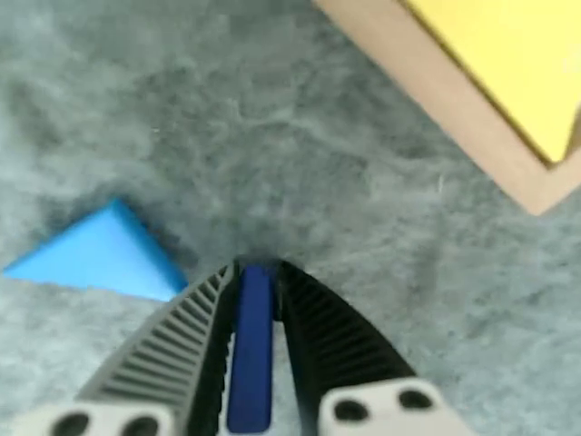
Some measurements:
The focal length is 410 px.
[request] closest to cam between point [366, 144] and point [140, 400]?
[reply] point [140, 400]
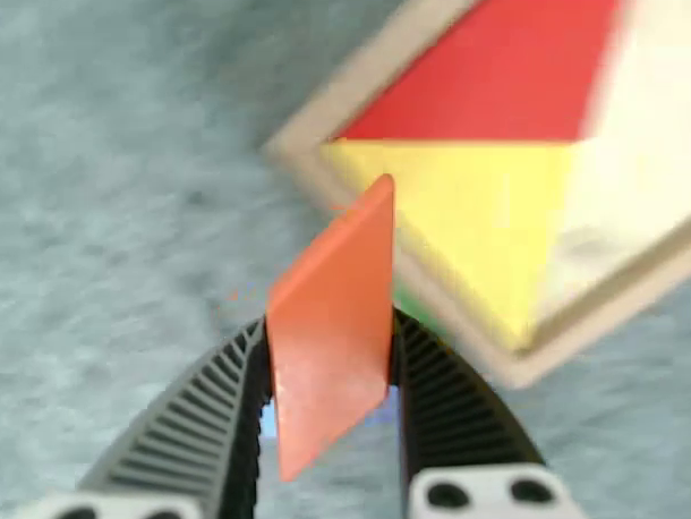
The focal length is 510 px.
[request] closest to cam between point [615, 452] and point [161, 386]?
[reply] point [161, 386]
